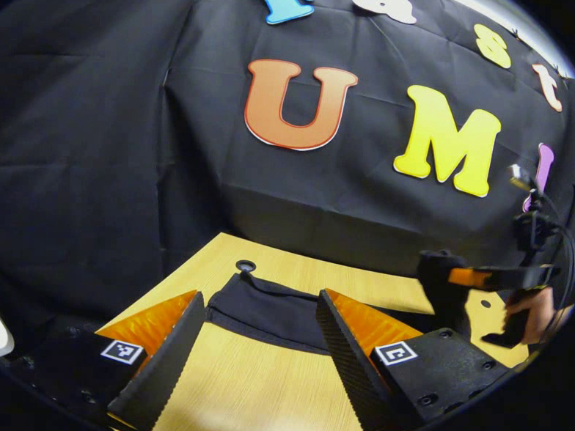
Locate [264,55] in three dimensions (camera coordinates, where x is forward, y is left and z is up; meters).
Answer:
(0.559, 0.059, 0.554)

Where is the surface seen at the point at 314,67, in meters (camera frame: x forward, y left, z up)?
(0.559, -0.090, 0.491)

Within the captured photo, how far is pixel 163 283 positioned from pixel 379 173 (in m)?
0.633

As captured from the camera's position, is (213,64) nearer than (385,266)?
Yes

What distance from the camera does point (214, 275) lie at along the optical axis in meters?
0.525

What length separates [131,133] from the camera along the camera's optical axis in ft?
1.755

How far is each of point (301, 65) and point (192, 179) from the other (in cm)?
53.6

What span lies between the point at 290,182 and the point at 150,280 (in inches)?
25.80

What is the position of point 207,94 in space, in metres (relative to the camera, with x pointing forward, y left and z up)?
(0.585, 0.233, 0.411)

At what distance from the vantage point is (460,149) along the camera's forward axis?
55.7 centimetres

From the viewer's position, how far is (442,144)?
565 millimetres

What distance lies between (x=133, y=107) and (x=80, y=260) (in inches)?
22.09

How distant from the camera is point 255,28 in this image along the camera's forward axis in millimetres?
525

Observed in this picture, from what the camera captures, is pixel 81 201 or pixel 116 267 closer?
pixel 81 201

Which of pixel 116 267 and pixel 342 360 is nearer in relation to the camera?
pixel 342 360

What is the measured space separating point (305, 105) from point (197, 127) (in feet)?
1.077

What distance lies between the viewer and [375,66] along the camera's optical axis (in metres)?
0.532

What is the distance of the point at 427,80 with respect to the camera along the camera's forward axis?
0.513m

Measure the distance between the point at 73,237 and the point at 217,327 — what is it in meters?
0.526

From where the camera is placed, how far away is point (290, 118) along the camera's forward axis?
0.613 metres

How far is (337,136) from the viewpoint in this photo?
61.3 centimetres

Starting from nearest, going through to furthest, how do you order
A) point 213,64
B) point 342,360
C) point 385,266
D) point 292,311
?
point 342,360
point 292,311
point 213,64
point 385,266

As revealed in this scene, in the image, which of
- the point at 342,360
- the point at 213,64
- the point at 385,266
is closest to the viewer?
the point at 342,360
